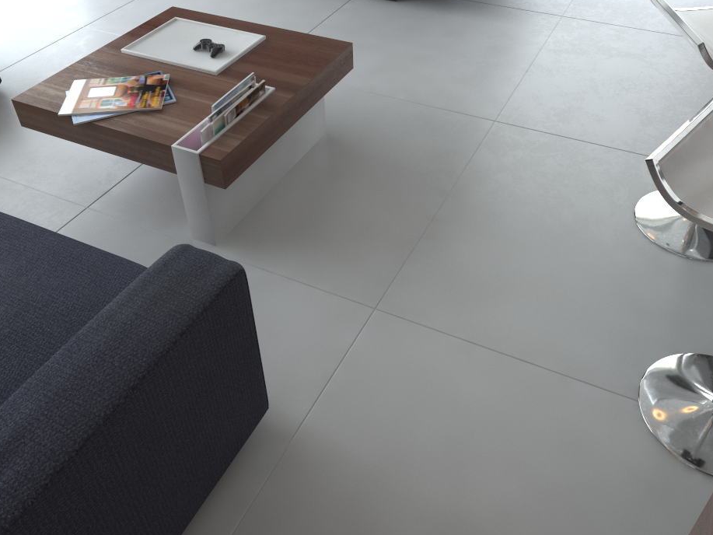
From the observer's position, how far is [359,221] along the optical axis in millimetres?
2190

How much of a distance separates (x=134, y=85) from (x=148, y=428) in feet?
4.32

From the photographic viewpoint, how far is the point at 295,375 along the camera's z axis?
69.4 inches

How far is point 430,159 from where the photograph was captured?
2.43 meters

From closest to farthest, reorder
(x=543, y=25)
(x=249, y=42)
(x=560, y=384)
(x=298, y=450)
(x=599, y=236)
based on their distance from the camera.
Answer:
1. (x=298, y=450)
2. (x=560, y=384)
3. (x=599, y=236)
4. (x=249, y=42)
5. (x=543, y=25)

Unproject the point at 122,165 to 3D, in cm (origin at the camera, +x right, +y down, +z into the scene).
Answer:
(-84, -37, 245)

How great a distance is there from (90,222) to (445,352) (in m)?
1.22

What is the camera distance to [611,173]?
234 centimetres

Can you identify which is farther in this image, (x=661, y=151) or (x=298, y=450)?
(x=298, y=450)

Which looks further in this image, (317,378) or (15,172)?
(15,172)

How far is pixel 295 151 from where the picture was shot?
239 cm

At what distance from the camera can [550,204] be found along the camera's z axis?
2231 millimetres

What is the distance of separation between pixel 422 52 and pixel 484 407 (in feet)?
6.18

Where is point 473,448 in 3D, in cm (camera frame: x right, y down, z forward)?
(27, 41, 160)

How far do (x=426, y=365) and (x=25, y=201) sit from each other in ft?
4.83

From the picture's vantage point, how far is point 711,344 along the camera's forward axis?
180cm

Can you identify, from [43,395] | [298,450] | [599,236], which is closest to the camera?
[43,395]

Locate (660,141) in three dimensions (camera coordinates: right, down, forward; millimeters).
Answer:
(1117, -463, 2479)

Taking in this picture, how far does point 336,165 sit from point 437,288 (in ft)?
2.25

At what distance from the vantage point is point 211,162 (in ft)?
6.18

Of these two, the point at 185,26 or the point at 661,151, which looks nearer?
the point at 661,151

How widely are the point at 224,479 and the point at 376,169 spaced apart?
3.98ft

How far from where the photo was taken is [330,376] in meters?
1.76
